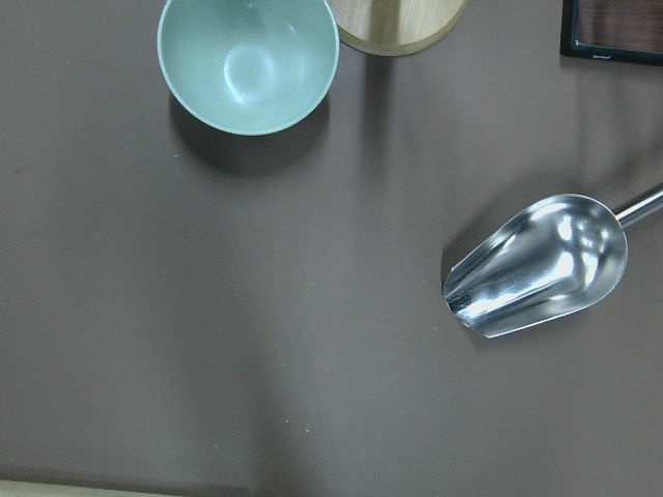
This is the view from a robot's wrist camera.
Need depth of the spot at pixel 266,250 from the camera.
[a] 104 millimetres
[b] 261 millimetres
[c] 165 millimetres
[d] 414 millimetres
[d] 414 millimetres
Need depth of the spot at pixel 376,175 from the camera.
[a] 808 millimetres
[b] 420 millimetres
[b] 420 millimetres
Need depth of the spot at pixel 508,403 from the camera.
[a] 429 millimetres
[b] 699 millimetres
[a] 429 millimetres
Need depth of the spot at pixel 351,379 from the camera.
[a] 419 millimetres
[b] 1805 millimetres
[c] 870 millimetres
[a] 419 millimetres
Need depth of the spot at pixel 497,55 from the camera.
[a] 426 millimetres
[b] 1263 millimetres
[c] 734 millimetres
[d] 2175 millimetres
[a] 426 millimetres
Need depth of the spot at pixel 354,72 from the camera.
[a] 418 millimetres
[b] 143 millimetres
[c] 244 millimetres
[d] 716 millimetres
[a] 418 millimetres
